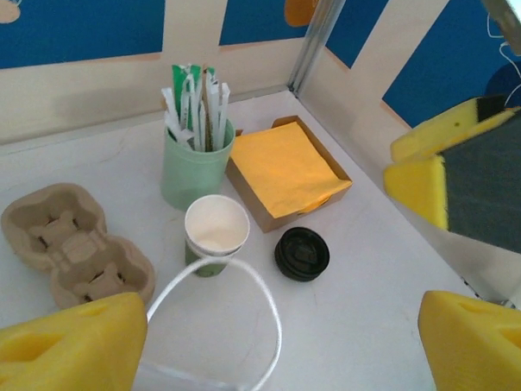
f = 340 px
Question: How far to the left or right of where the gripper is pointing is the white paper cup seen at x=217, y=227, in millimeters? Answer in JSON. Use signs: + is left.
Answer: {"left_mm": 84}

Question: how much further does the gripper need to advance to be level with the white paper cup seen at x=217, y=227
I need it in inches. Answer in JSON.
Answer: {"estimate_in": 12.6}

